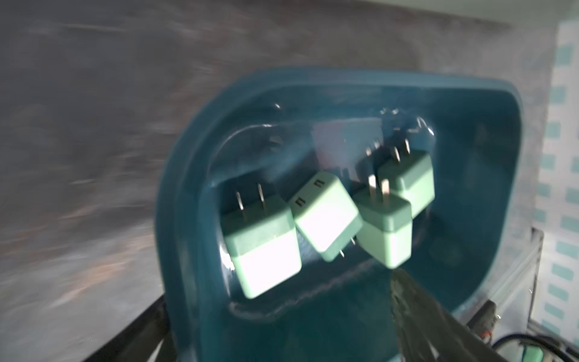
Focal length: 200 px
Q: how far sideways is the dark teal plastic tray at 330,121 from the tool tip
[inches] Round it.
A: 1 inch to the right
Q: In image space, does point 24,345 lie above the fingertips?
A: No
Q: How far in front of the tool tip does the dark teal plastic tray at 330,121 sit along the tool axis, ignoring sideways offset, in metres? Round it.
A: ~0.09 metres
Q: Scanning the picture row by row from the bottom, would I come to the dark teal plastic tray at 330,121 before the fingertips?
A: No
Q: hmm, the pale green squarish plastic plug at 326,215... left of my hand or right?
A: Right
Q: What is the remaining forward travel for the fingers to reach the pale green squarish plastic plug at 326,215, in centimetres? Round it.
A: ~5 centimetres
